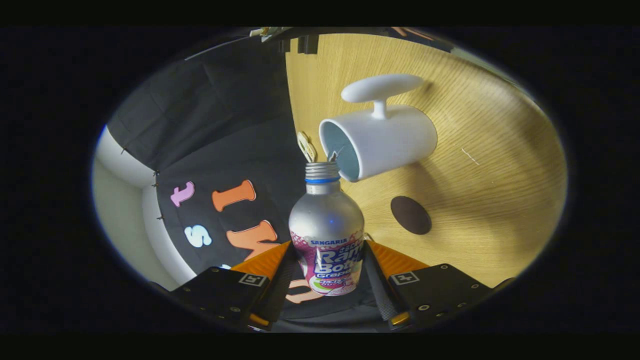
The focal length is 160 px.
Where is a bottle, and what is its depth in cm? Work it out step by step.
Pixel: (325, 218)
Edge pixels: (289, 228), (363, 228)
Span in the image = 363 - 289 = 74 px
Actual span: about 5.3 cm
Distance = focal length * actual span / span in the image = 160 * 5.3 / 74 = 11.5 cm
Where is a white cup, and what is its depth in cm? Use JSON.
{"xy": [381, 138], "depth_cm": 10.5}
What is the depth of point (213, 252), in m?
0.691
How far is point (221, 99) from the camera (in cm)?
50.9
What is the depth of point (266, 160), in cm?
81.7
